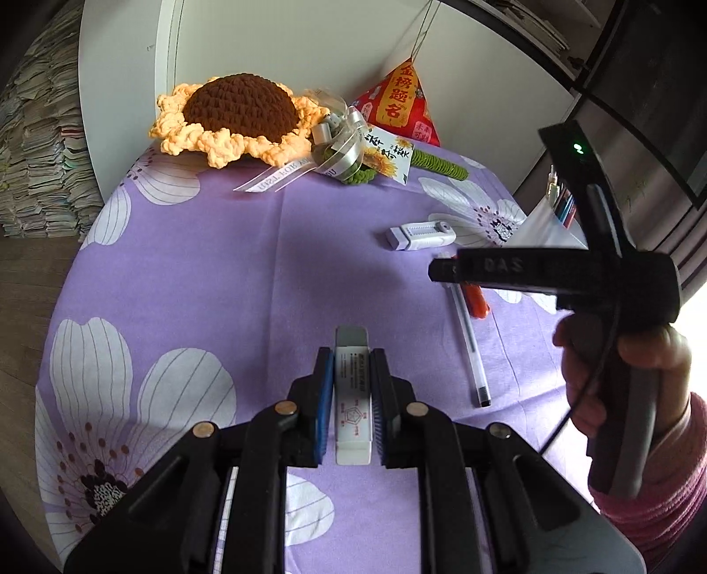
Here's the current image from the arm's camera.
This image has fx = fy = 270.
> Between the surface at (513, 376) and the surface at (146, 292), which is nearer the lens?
The surface at (146, 292).
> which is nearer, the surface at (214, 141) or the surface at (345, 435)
The surface at (345, 435).
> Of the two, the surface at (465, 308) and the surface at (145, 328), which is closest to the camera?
The surface at (145, 328).
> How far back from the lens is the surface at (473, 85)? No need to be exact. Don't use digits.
Four hundred eighty-two millimetres.
